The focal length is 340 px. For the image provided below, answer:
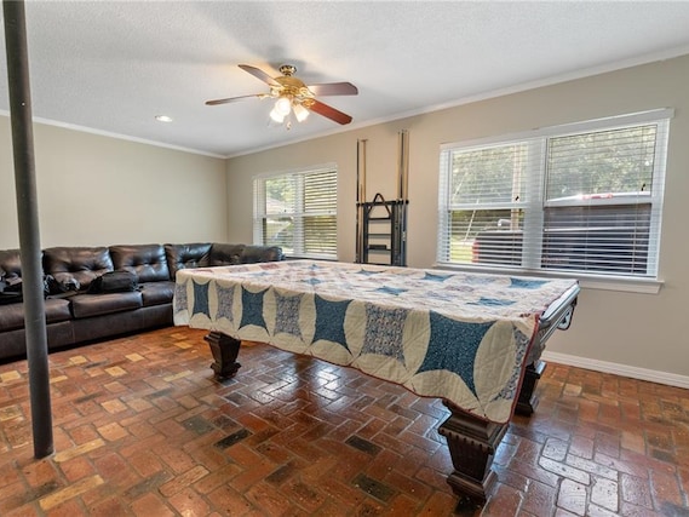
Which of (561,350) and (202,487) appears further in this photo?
(561,350)

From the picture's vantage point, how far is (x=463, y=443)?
139 centimetres

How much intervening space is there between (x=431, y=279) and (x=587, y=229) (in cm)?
158

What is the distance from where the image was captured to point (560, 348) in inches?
118

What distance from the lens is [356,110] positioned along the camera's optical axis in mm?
3681

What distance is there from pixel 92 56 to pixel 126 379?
7.83 feet

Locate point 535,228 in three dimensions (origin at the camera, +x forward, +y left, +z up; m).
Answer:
(3.08, -1.72, 0.27)

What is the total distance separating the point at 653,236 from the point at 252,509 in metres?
3.20

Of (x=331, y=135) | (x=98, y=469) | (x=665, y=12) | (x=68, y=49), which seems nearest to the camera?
(x=98, y=469)

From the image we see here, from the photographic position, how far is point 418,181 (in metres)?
3.70

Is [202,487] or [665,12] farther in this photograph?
[665,12]

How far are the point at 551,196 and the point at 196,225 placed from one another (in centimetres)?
495

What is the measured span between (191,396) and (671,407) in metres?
3.15

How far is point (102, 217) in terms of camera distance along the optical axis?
4.52 metres

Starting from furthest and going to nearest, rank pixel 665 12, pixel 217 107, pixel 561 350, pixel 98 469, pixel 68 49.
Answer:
1. pixel 217 107
2. pixel 561 350
3. pixel 68 49
4. pixel 665 12
5. pixel 98 469

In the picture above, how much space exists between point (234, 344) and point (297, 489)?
1314mm

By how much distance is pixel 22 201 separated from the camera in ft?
5.23

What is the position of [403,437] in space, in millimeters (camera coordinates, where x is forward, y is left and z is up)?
(1883, -326, -984)

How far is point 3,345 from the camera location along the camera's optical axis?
2.84 m

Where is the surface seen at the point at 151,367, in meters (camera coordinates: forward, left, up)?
(2.81, 1.57, -0.89)

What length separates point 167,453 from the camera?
1736 millimetres

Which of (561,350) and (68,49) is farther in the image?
(561,350)

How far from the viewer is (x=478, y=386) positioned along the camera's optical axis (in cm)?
121
